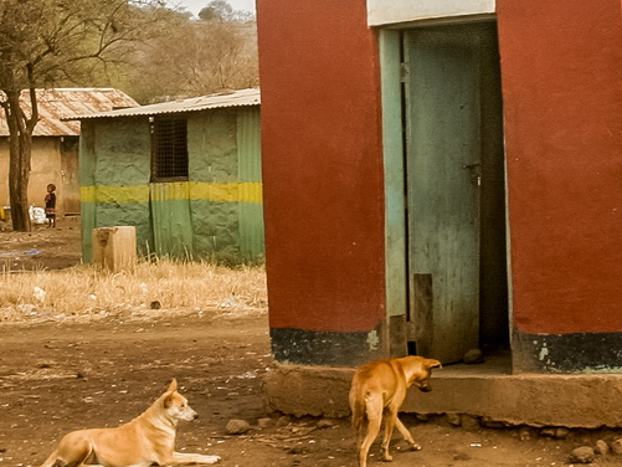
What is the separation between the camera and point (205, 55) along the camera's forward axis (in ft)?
222

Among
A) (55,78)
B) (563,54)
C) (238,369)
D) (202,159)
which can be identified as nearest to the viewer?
(563,54)

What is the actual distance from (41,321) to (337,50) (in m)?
7.88

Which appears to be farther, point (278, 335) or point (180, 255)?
point (180, 255)

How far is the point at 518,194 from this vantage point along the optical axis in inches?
324

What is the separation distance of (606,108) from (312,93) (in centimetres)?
197

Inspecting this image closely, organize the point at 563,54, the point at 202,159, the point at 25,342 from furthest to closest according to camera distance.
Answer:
the point at 202,159
the point at 25,342
the point at 563,54

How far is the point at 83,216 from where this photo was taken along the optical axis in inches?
851

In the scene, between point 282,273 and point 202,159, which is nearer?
point 282,273

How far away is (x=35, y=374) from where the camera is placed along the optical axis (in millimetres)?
11939

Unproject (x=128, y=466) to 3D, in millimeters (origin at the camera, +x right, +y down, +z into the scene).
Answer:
(-1021, 1303, 7994)

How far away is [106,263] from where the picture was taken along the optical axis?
18.8 meters

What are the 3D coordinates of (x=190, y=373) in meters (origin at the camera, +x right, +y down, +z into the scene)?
(-0.98, 1.13, 11.56)

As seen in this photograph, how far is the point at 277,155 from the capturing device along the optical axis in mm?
9131

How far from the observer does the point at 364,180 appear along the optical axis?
28.7 ft

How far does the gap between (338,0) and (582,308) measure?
2464 mm

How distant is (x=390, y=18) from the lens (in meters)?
8.59

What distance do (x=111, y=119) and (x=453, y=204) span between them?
40.4 ft

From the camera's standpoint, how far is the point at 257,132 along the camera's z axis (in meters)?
19.4

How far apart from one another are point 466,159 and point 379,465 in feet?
8.38

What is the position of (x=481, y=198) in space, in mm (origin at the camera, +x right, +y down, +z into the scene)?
(1156, -241, 9571)

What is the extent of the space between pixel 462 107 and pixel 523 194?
51.9 inches
